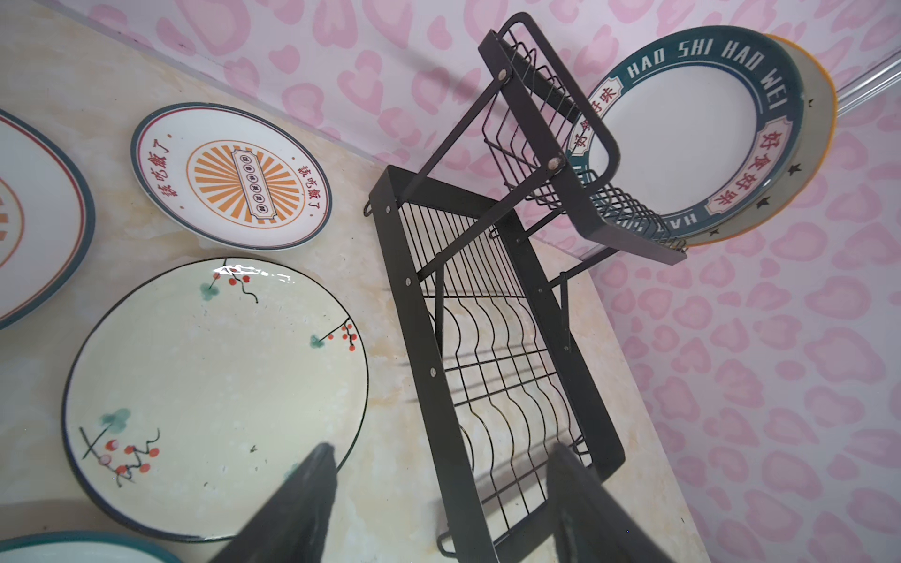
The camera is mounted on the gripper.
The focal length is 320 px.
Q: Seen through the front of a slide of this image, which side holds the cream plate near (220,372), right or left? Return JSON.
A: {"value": "left"}
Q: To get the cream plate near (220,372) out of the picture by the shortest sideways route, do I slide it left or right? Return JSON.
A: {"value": "left"}
